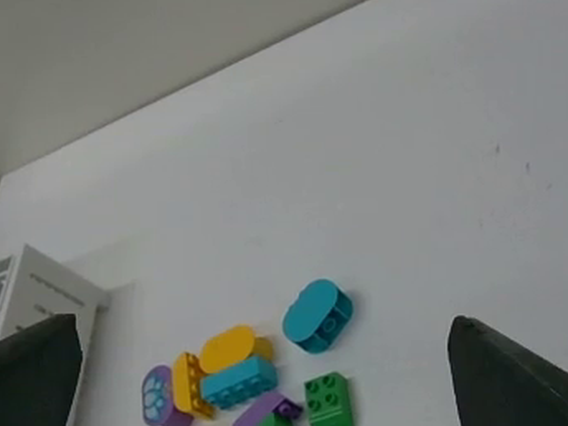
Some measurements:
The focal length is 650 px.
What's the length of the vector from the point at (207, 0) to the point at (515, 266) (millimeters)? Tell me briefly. About 528 millimeters apart.
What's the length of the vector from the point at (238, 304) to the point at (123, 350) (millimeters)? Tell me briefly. About 157 millimeters apart.
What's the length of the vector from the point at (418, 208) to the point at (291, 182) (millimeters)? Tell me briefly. About 165 millimeters apart.
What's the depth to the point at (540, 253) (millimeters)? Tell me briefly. 511 millimeters from the camera.
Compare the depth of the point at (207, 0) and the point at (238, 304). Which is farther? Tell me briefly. The point at (207, 0) is the more distant one.
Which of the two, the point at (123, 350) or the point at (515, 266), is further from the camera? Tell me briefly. The point at (123, 350) is more distant.
